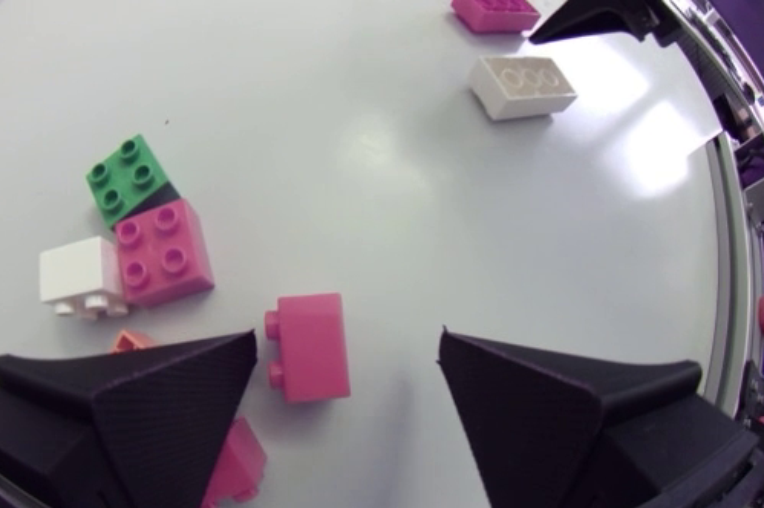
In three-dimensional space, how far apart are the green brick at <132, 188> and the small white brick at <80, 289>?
The distance is about 4.5 centimetres.

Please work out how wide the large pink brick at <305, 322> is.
Best guess: 1.9 centimetres.

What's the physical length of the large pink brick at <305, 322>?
Around 3.1 centimetres, longest side.

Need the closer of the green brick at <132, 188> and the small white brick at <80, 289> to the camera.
The small white brick, I think.

